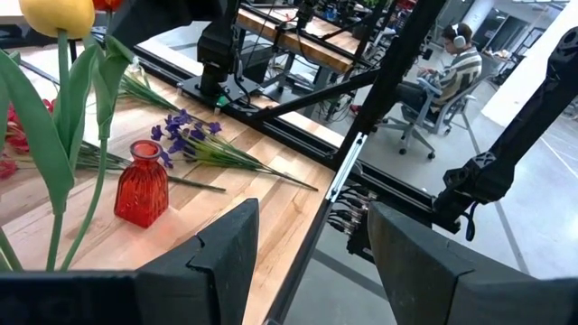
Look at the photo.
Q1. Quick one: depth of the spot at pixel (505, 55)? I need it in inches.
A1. It's about 191.5 inches away.

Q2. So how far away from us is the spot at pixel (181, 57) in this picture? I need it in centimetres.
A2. That's 84.1 centimetres.

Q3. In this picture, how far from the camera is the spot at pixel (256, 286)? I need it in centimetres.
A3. Approximately 38.1 centimetres.

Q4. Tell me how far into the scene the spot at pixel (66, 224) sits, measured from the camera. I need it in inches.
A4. Roughly 14.2 inches.

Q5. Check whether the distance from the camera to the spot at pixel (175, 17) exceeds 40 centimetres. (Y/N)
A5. N

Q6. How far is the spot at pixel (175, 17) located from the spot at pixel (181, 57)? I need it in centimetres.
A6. Around 64.3 centimetres.

